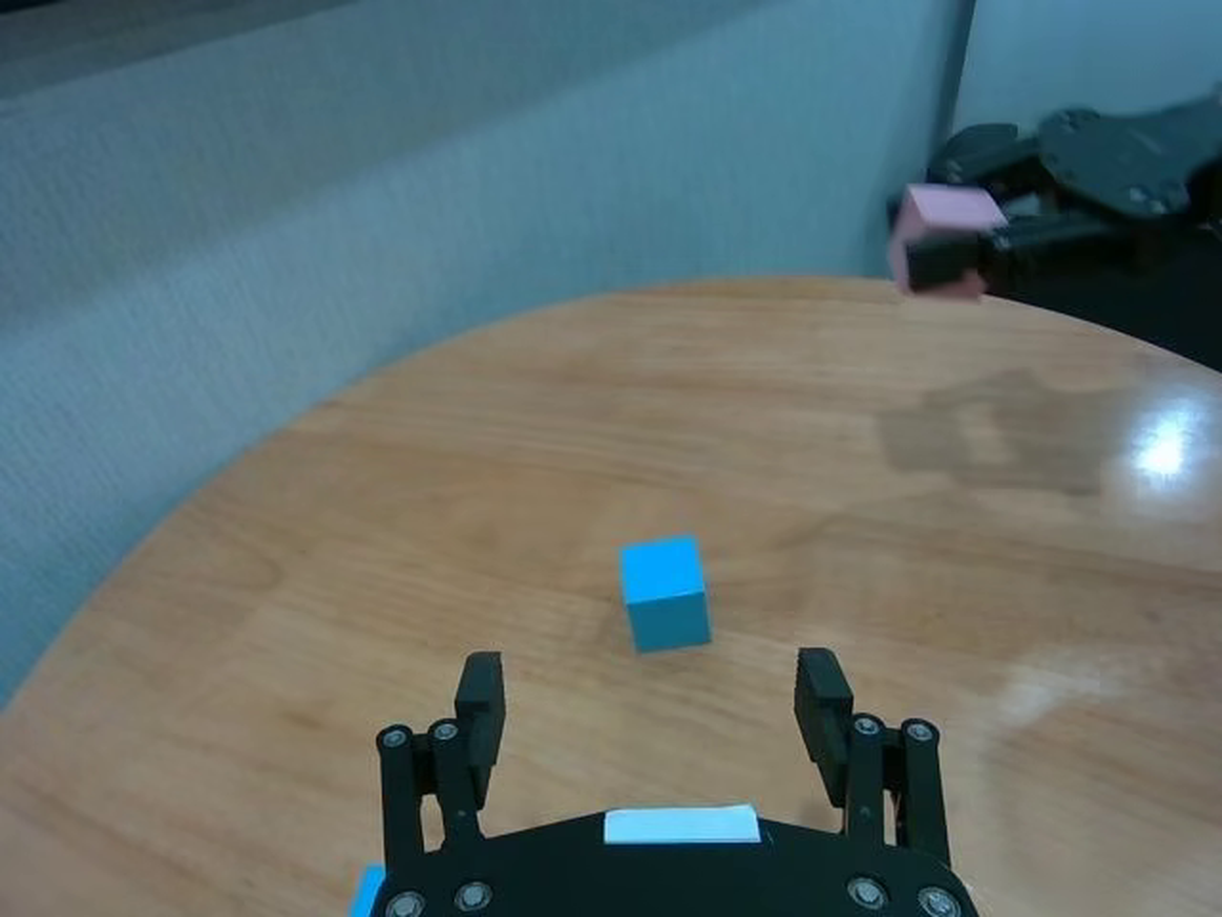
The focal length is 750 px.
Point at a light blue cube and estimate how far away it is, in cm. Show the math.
Pixel: (659, 572)
Edge pixels: (655, 542), (672, 645)
Apparent span = √((672 - 655)² + (645 - 542)²) = 104 px
Actual span ≈ 4.1 cm
Depth = focal length × actual span / apparent span = 750 × 4.1 / 104 = 29.6 cm
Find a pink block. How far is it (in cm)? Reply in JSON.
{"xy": [936, 209], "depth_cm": 27.0}
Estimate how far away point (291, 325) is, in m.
0.469
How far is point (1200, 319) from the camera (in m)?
0.936
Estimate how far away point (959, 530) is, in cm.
31.5
